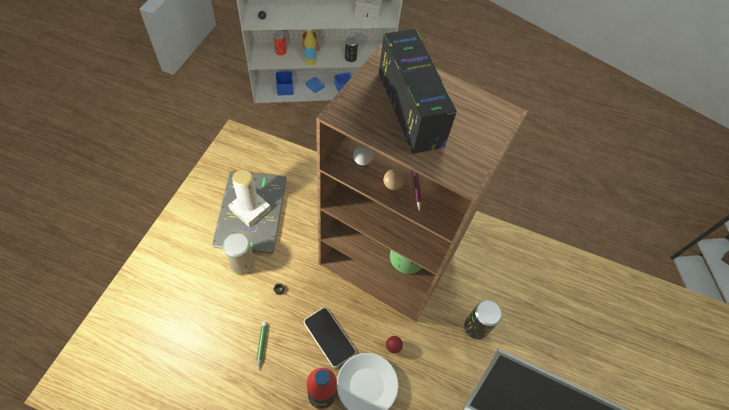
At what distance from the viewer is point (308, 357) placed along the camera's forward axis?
1261 mm

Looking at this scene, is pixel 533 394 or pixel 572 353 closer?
pixel 533 394

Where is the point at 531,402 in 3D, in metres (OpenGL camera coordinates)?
(0.376, -0.444, -1.142)

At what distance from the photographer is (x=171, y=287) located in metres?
1.329

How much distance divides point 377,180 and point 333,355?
0.508 meters

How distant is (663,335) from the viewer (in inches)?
53.39

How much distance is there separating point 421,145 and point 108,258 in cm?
200.0

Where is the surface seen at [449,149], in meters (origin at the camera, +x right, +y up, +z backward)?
(0.143, 0.094, -0.856)

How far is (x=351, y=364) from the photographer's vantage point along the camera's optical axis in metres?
1.244

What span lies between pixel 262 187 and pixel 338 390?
2.009 ft

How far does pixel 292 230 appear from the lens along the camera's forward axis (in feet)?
4.722

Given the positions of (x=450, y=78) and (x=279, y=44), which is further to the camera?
(x=279, y=44)

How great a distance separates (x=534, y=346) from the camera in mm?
1316

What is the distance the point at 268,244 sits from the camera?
139.1cm

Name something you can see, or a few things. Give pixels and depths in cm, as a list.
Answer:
- bottle (321, 388): 106.9 cm
- marker (261, 343): 125.7 cm
- can (482, 319): 121.6 cm
- phone (329, 337): 128.3 cm

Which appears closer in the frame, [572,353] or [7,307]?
[572,353]

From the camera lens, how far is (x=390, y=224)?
1119 millimetres

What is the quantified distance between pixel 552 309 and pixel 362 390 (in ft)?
1.827
